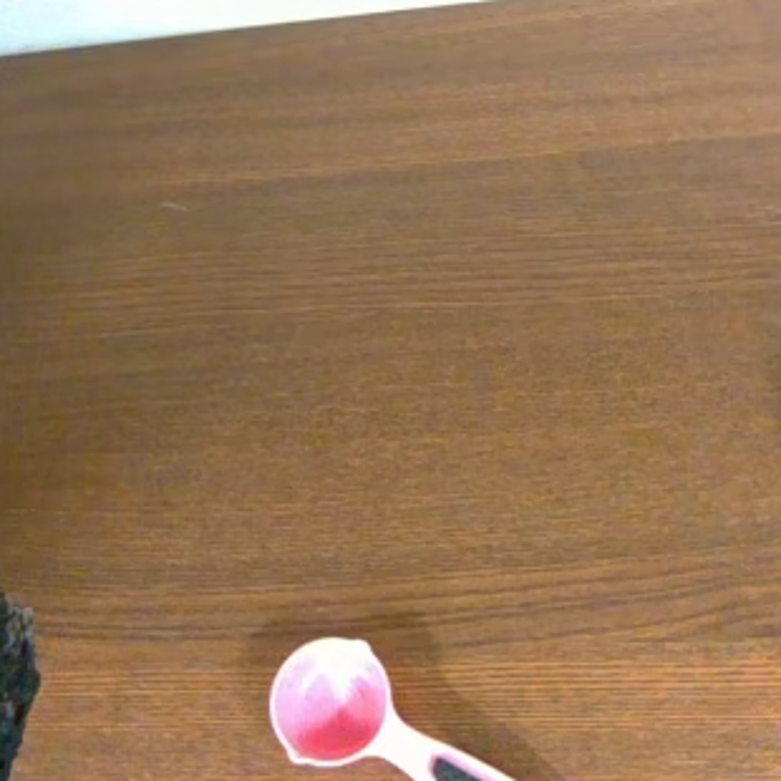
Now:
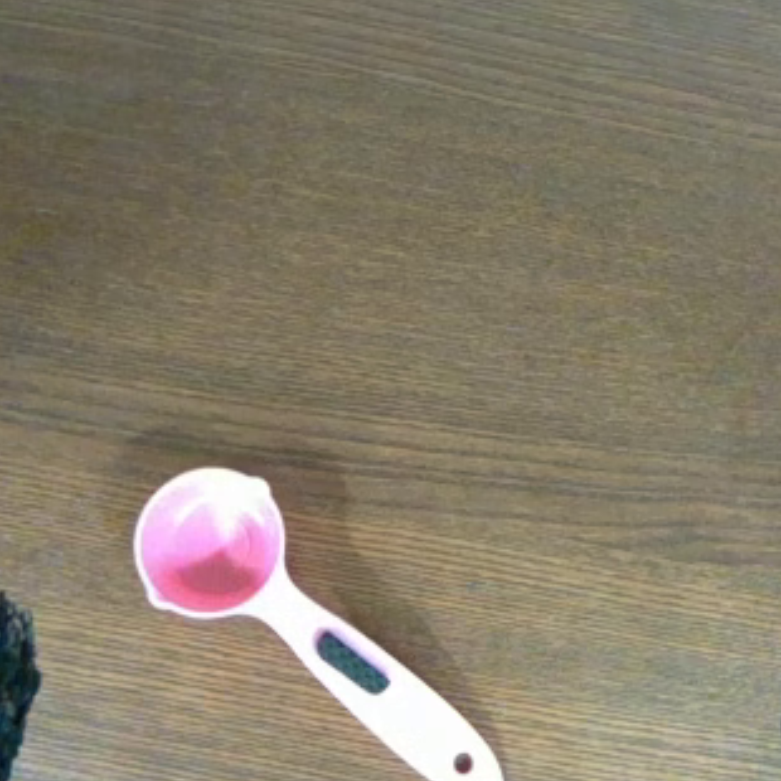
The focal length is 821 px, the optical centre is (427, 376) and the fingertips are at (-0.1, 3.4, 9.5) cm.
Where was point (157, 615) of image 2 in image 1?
[299, 777]
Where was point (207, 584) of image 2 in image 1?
[335, 738]
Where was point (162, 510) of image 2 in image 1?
[288, 682]
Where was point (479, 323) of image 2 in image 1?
[513, 480]
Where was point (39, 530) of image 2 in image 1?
[192, 724]
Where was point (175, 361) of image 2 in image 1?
[277, 563]
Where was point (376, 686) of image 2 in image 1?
out of view
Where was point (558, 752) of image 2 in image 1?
out of view
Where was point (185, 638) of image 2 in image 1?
out of view
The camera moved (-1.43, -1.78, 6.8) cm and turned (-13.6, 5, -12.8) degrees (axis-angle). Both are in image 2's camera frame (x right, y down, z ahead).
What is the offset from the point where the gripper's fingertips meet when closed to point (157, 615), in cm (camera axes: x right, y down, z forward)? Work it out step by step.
Same point in image 1: (299, 777)
Lens distortion: small
Without the rotation = (299, 777) rotated by (13.6, -5, 12.8) degrees = (177, 521)
Disparity in y = 521 - 615 = -94 px
Pixels from centre = 521 - 376 = 145 px
Depth = (focal length * move down - pixels from centre * move ahead) / disparity = (821 * (-1.78) - 145 * 6.8) / (-94) = (-1461.38 - 986) / (-94) = -2447.38 / (-94) = 26.0 cm
Right of the camera = (x - centre x) * depth / focal length = (157 - 427) * 26.0 / 821 = -8.6 cm
Down from the camera = (y - centre y) * depth / focal length = (615 - 376) * 26.0 / 821 = 7.6 cm
From the fingertips = (right, down, depth) - fingertips = (-8.6, 7.6, 26.0) - (-0.1, 3.4, 9.5) = (-8.5, 4.2, 16.5) cm
Would the fingertips close on that exact spot? no
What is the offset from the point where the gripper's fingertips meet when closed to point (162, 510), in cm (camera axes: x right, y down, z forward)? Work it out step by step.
Same point in image 1: (288, 682)
Lens distortion: small
Without the rotation = (288, 682) rotated by (13.6, -5, 12.8) degrees = (181, 436)
Disparity in y = 436 - 510 = -74 px
Pixels from centre = 436 - 376 = 60 px
Depth = (focal length * move down - pixels from centre * move ahead) / disparity = (821 * (-1.78) - 60 * 6.8) / (-74) = (-1461.38 - 408) / (-74) = -1869.38 / (-74) = 25.3 cm
Right of the camera = (x - centre x) * depth / focal length = (162 - 427) * 25.3 / 821 = -8.2 cm
Down from the camera = (y - centre y) * depth / focal length = (510 - 376) * 25.3 / 821 = 4.1 cm
From the fingertips = (right, down, depth) - fingertips = (-8.2, 4.1, 25.3) - (-0.1, 3.4, 9.5) = (-8.1, 0.7, 15.8) cm
Would the fingertips close on that exact spot? no
